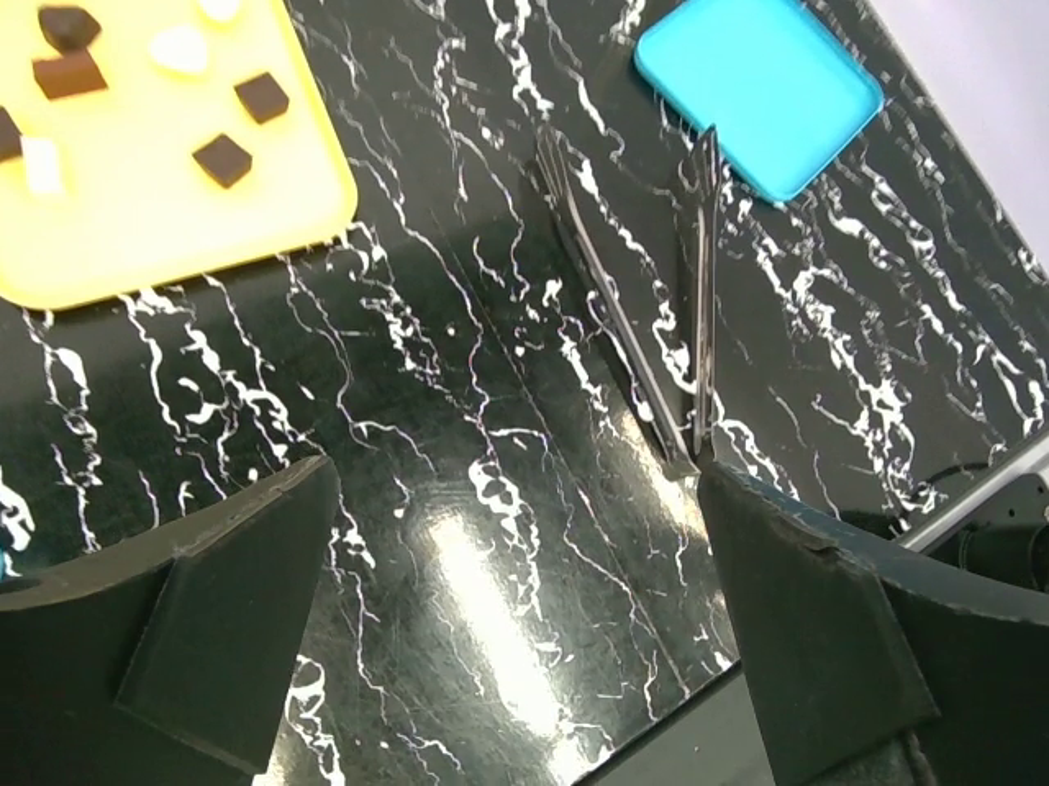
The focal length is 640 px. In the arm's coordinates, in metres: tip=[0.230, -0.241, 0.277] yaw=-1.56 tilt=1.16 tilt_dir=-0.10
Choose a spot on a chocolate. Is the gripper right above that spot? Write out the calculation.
Chocolate: pixel (259, 94)
Spot straight below the gripper: (412, 545)
Error right in the picture ≈ -0.122 m
Error up in the picture ≈ 0.289 m
Picture right, in the arm's axes = (cos(yaw), sin(yaw)) = (cos(-1.56), sin(-1.56)) = (0.011, -1.000)
Picture up, in the arm's axes = (-sin(yaw), cos(yaw)) = (1.000, 0.011)
Move = error right * picture right + error up * picture up = -0.122 * (0.011, -1.000) + 0.289 * (1.000, 0.011) = (0.288, 0.125) m
Goal = tip + move = (0.230, -0.241) + (0.288, 0.125) = (0.518, -0.116) m
Distance to move = sqrt(0.288^2 + 0.125^2) = 0.314 m
Lined up (within 0.02 m)? 0.314 >= 0.02, so no
